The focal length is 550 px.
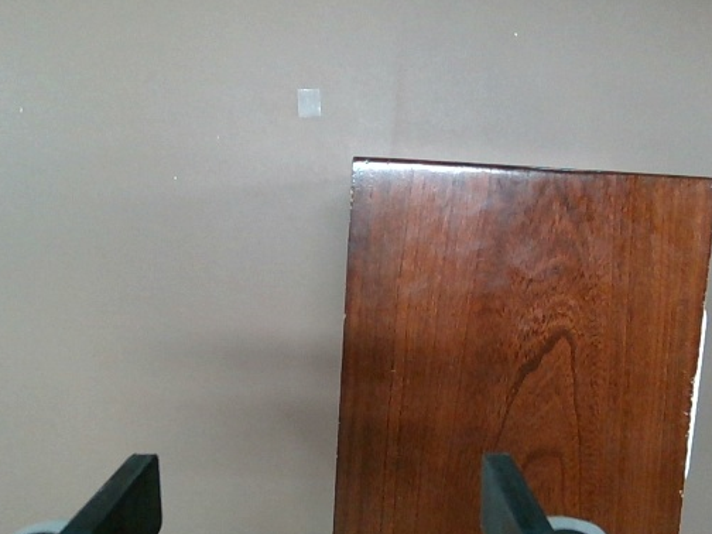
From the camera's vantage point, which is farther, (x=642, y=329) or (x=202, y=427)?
(x=202, y=427)

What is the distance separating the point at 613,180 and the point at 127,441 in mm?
562

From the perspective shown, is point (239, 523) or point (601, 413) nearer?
point (601, 413)

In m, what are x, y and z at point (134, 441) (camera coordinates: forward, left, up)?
(0.618, 0.251, -0.198)

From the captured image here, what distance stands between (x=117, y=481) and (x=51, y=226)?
55.0 cm

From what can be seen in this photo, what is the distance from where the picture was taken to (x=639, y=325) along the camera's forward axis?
38.8 cm

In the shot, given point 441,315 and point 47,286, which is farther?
point 47,286

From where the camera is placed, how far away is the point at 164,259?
0.60 meters

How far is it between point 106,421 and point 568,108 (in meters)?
0.62

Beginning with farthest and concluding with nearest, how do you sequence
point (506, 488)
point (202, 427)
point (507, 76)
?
point (202, 427), point (507, 76), point (506, 488)

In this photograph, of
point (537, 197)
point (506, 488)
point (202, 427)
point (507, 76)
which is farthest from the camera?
point (202, 427)

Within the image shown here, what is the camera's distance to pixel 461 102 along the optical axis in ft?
1.91

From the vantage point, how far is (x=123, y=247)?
60.0cm

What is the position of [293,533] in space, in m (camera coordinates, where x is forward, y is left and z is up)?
(0.624, 0.072, -0.305)

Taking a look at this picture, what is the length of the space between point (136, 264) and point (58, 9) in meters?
0.28

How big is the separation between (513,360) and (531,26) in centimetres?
37.5

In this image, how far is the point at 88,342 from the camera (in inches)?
24.02

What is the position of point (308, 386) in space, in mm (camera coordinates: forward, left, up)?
(609, 53, -133)

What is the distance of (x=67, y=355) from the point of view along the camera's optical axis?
0.61 metres

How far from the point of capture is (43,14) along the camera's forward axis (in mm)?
579

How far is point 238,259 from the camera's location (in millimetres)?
599

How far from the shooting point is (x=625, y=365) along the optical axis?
39.1 cm

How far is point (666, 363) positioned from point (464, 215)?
181 mm
